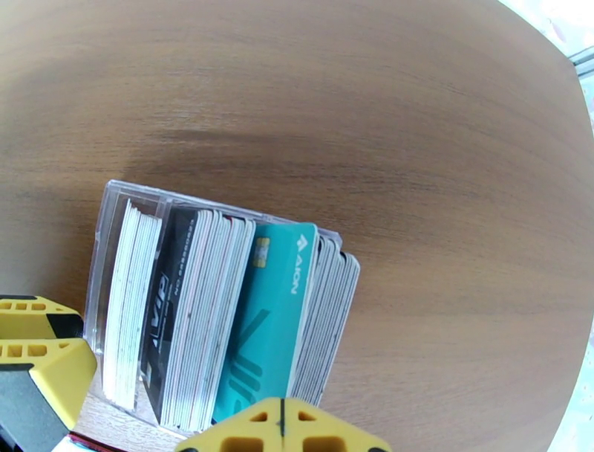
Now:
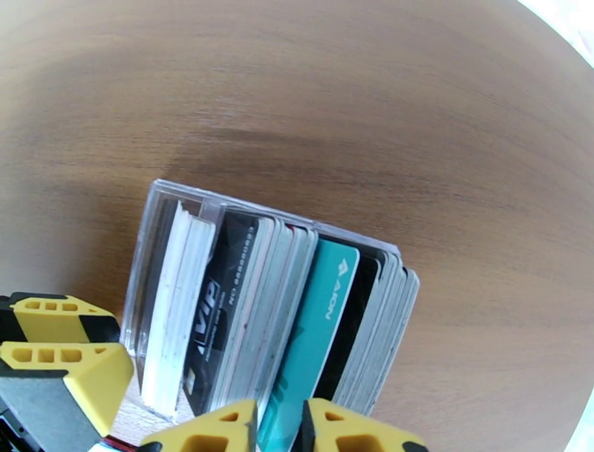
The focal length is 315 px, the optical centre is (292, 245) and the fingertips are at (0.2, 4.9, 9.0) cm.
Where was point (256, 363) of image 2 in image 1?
[202, 352]
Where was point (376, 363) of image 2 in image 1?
[320, 350]
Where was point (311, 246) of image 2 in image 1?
[249, 235]
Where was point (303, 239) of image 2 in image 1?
[241, 228]
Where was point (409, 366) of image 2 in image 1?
[374, 358]
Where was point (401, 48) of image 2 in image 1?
[355, 42]
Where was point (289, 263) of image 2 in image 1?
[228, 252]
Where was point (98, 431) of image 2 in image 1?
[65, 424]
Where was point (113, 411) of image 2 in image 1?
[79, 404]
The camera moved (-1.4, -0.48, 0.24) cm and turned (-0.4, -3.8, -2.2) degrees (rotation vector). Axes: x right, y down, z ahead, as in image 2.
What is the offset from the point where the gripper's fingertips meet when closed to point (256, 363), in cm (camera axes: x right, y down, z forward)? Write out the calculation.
Same point in image 1: (202, 352)
Lens distortion: too large to triangulate
Depth ≈ 10.1 cm
Right of the camera ≈ -1.2 cm
Down from the camera ≈ 4.0 cm
Offset = (right, down, depth) - fingertips = (-1.2, 4.0, 10.1) - (0.2, 4.9, 9.0) = (-1.4, -0.9, 1.1) cm
If I closed now, would that point be between the fingertips? maybe
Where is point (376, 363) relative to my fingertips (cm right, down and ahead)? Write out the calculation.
Same point in image 1: (320, 350)
Lens distortion: too large to triangulate
Depth ≈ 9.9 cm
Right of the camera ≈ 2.9 cm
Down from the camera ≈ 4.0 cm
Offset = (right, down, depth) - fingertips = (2.9, 4.0, 9.9) - (0.2, 4.9, 9.0) = (2.7, -0.9, 0.9) cm
If I closed now, would that point be between the fingertips? maybe
